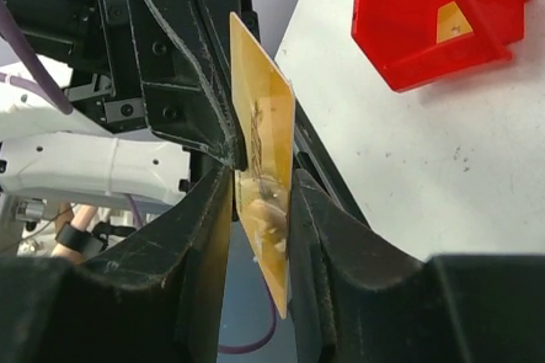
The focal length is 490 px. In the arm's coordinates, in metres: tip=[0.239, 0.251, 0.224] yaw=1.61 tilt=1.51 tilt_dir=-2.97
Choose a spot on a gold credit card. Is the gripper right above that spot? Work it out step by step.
Gold credit card: at (262, 96)
Spot straight below the gripper: (257, 177)
Offset right in the picture: about 0.024 m
Offset up in the picture: about 0.012 m
Picture right, in the arm's axes = (cos(yaw), sin(yaw)) = (cos(1.61), sin(1.61)) = (-0.039, 0.999)
Picture up, in the arm's axes = (-sin(yaw), cos(yaw)) = (-0.999, -0.039)
Move = offset right * picture right + offset up * picture up = 0.024 * (-0.039, 0.999) + 0.012 * (-0.999, -0.039) = (-0.013, 0.024) m
Target = tip + move = (0.239, 0.251) + (-0.013, 0.024) = (0.226, 0.275) m
Length of the move = sqrt((-0.013)^2 + 0.024^2) = 0.027 m
Lined up (within 0.02 m)? 0.027 >= 0.02, so no
